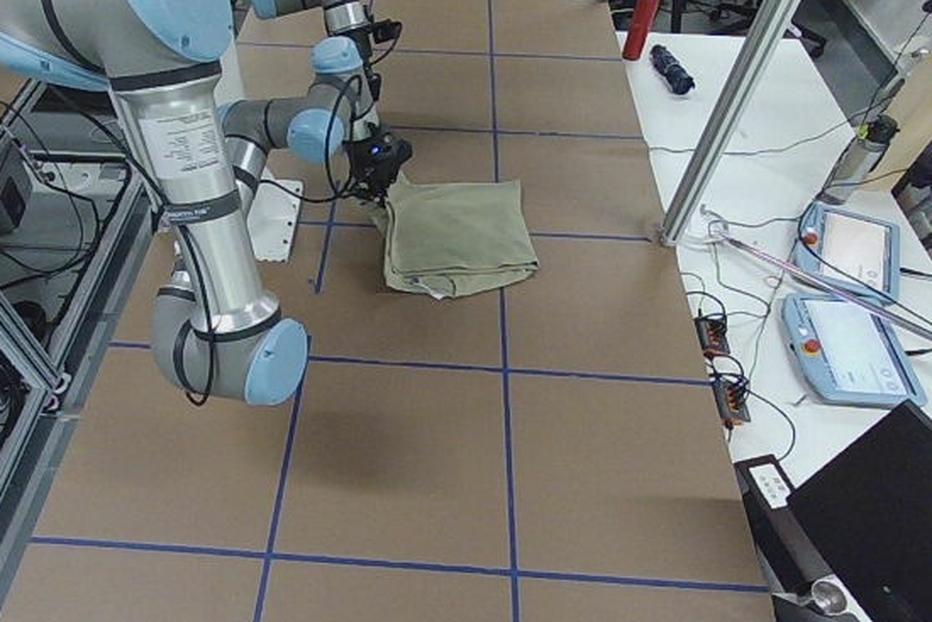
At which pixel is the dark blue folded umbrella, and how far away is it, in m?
(678, 78), 1.966 m
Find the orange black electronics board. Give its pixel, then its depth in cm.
(712, 329), 137.3 cm
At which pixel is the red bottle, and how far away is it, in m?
(643, 19), 2.002 m
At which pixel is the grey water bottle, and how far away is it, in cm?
(856, 161), 157.9 cm
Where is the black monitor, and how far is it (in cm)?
(868, 512), 86.6 cm
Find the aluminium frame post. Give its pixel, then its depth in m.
(773, 11), 1.019 m
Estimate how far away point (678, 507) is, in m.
1.069
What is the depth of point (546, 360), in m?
1.253
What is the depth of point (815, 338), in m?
1.372
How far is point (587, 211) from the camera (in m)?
1.511
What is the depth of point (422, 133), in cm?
169.6
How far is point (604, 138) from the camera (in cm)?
168.6
